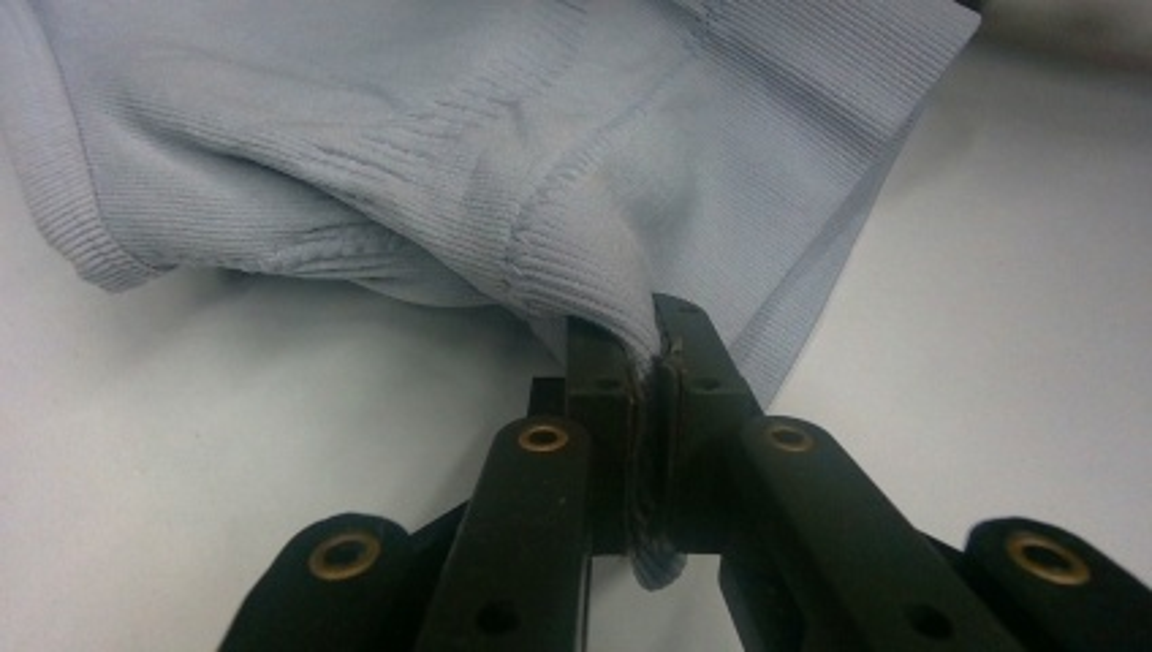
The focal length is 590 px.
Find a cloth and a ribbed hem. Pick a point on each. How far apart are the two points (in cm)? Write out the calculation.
Cloth: pixel (544, 156), depth ≈ 10.8 cm
Ribbed hem: pixel (36, 118), depth ≈ 10.9 cm
Gap in the image plane ≈ 9.5 cm
Depth gap = 10.9 - 10.8 = 0.1 cm
Distance = sqrt(gap in the image plane^2 + depth gap^2) = sqrt(9.5^2 + 0.1^2) = 9.5 cm
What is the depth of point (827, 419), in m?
0.13
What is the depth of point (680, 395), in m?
0.08
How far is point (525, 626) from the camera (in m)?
0.05
